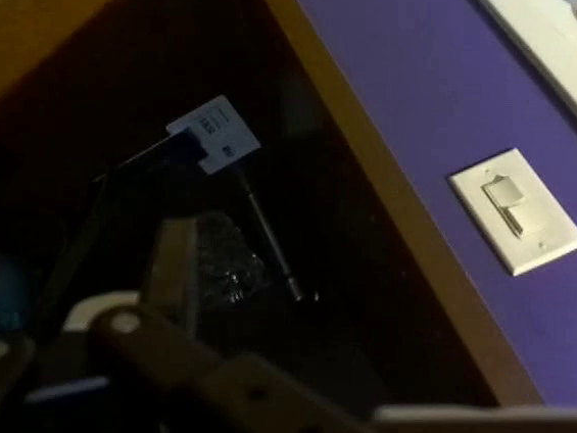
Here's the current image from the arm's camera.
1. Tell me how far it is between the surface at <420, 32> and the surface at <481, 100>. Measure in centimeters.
12.3 centimeters
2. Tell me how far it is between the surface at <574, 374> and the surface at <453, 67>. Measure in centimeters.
36.3 centimeters
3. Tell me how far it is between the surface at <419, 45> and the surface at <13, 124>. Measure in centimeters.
49.0 centimeters
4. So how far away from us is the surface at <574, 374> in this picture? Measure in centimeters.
58.7 centimeters
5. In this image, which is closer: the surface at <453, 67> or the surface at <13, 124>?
the surface at <13, 124>
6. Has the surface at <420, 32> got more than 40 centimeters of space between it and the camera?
yes
